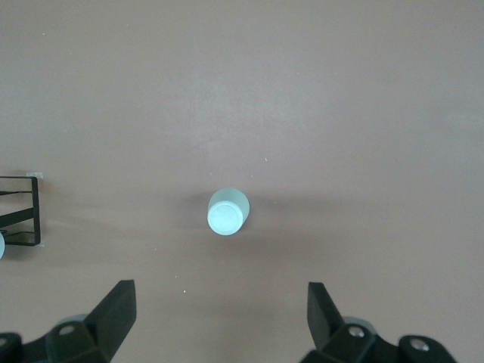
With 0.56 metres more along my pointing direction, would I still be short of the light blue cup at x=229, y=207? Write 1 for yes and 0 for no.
0

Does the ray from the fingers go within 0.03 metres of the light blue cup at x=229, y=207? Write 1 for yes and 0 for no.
1

